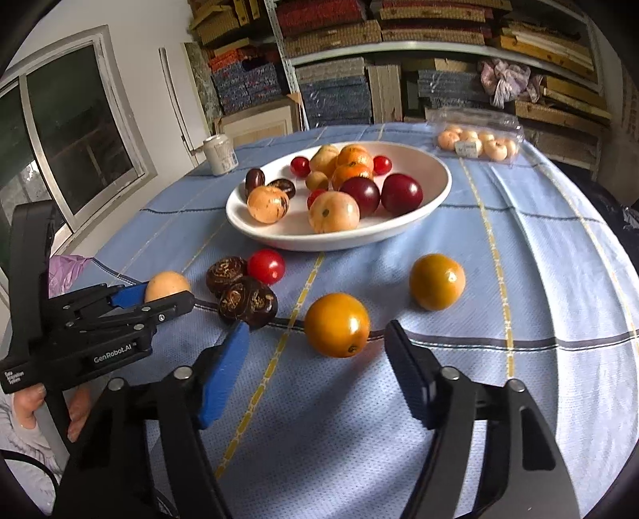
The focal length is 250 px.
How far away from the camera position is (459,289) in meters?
0.14

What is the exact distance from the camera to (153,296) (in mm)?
173

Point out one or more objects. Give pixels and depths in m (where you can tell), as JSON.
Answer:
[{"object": "orange fruit", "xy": [338, 324], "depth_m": 0.129}, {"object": "white bowl", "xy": [433, 188]}, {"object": "red tomato", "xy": [266, 266], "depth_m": 0.193}]

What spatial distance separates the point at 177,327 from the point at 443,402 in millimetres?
214

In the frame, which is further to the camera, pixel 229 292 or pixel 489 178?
pixel 489 178

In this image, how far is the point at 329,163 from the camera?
30.2 cm

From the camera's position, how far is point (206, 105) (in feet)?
4.36

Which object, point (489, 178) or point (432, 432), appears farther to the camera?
point (489, 178)

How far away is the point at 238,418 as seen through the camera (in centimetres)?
12.6

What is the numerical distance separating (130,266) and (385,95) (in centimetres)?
135.5

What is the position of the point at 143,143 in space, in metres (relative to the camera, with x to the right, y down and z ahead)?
(-1.012, -0.701, 1.050)

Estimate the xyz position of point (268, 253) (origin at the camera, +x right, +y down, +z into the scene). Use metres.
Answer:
(-0.039, -0.008, 0.199)

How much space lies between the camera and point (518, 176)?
0.26 meters

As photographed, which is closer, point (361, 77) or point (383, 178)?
point (383, 178)

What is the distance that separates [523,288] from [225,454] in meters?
0.24

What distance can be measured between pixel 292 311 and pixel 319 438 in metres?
0.10

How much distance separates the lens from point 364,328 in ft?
0.43

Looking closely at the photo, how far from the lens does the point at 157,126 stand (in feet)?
3.57
